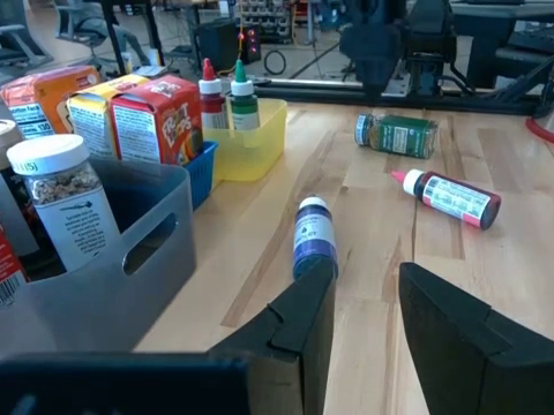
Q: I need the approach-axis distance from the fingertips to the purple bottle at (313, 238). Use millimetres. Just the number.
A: 172
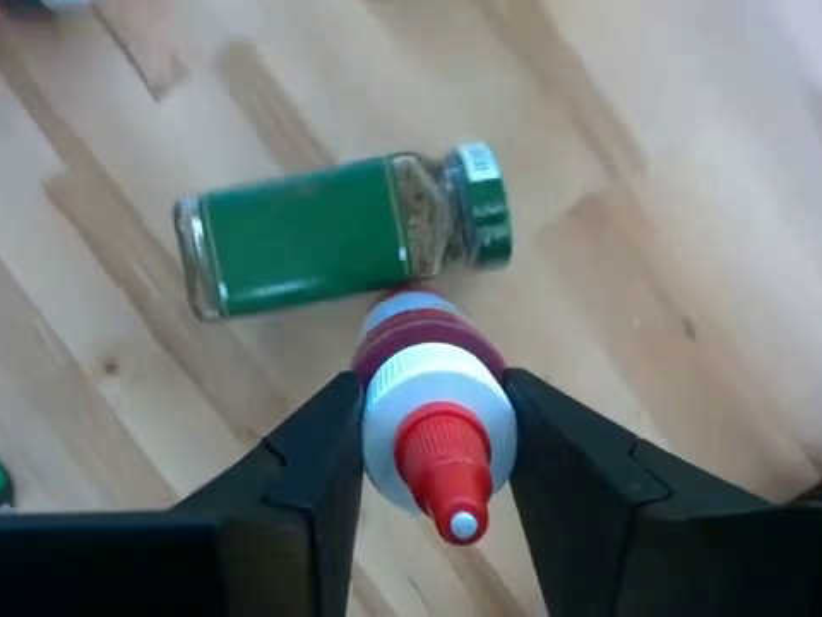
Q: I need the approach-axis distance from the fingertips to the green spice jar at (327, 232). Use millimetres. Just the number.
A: 77
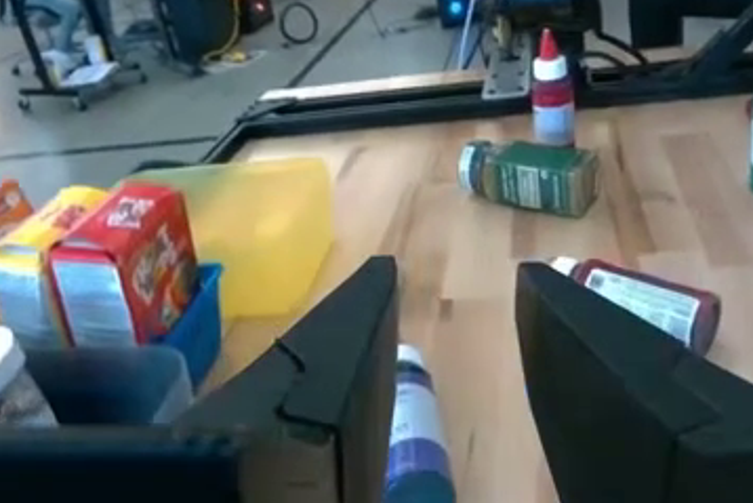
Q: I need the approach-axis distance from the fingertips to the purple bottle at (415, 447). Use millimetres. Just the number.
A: 169
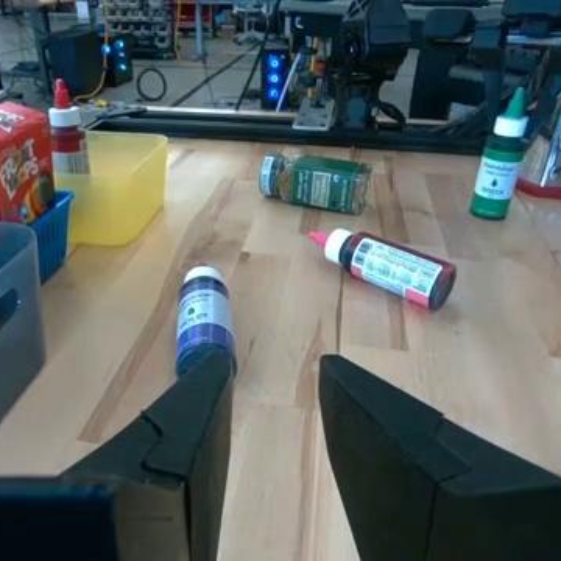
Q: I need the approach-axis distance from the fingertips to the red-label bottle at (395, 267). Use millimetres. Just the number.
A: 273
